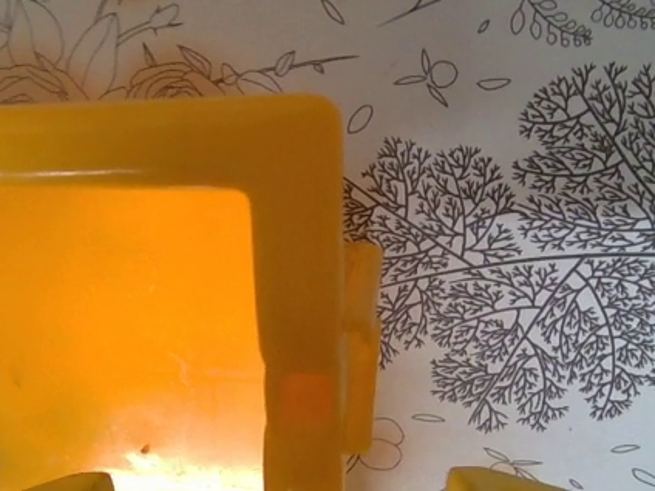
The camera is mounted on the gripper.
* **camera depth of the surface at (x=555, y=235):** 14 centimetres
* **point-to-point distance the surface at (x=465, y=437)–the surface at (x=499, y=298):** 4 centimetres
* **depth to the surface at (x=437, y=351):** 15 centimetres
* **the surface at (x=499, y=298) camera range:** 14 centimetres
